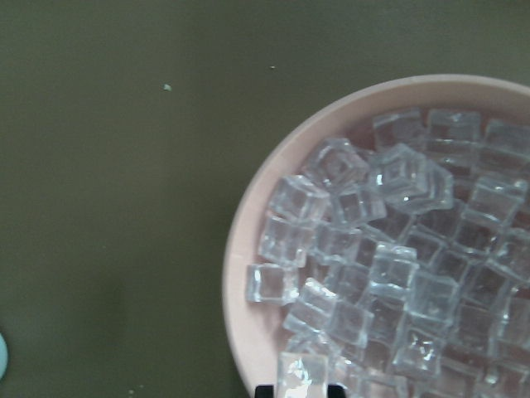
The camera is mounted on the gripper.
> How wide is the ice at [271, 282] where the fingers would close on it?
3 centimetres
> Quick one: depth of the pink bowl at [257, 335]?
21 centimetres
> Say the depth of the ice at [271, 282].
20 centimetres
